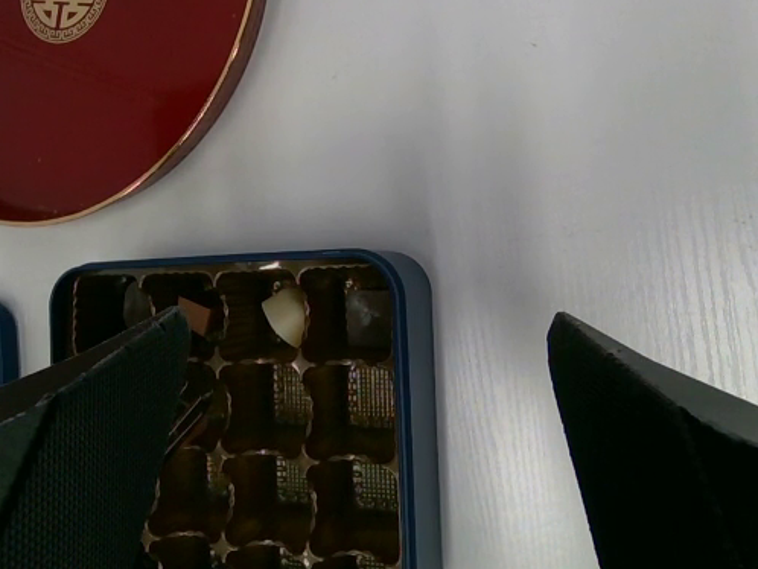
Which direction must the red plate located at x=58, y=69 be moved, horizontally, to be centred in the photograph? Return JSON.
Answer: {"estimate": "right"}
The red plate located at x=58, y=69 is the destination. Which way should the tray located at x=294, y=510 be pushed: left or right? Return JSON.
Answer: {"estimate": "left"}
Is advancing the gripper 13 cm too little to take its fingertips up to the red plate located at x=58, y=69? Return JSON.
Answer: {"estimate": true}
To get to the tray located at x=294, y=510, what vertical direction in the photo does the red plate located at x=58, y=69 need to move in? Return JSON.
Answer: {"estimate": "down"}
